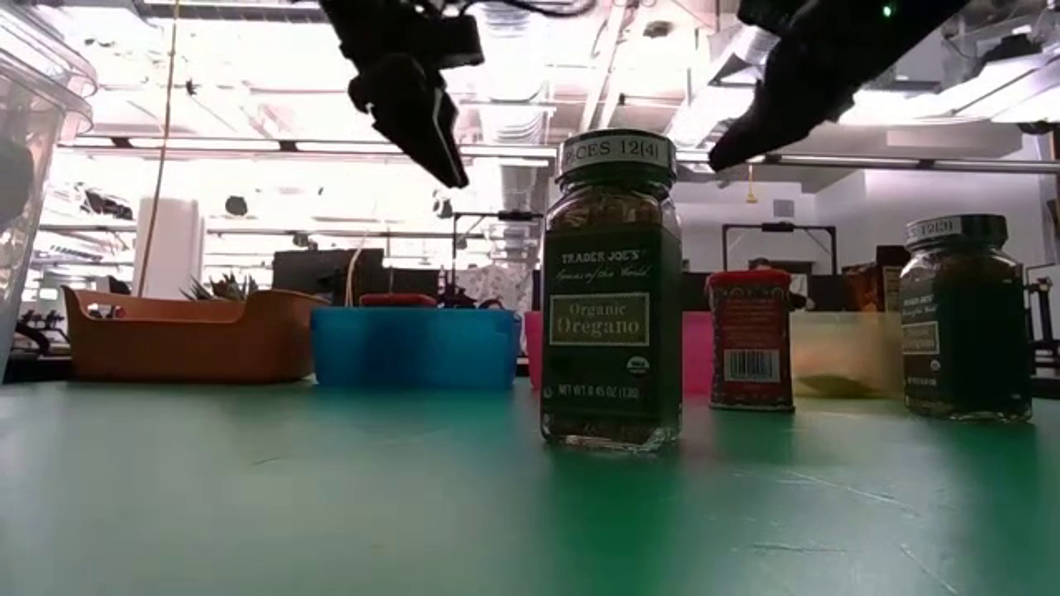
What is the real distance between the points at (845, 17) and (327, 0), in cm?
38.0
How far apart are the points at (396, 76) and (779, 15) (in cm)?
27.2
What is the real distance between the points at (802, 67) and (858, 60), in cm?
4.8
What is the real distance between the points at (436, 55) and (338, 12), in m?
0.085
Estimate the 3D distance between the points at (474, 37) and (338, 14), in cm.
11.2
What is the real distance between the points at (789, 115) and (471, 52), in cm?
25.2
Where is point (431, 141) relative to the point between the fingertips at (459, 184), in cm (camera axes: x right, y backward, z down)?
-1.7, 4.8, -2.5
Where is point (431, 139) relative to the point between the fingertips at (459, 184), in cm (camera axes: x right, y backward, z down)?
-1.7, 4.9, -2.7
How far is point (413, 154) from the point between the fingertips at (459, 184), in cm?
5.9
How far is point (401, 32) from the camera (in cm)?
44.5
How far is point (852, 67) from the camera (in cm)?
29.4
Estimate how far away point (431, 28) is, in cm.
44.5
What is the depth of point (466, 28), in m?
0.445
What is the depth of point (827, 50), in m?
0.297
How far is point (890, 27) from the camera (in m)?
0.343
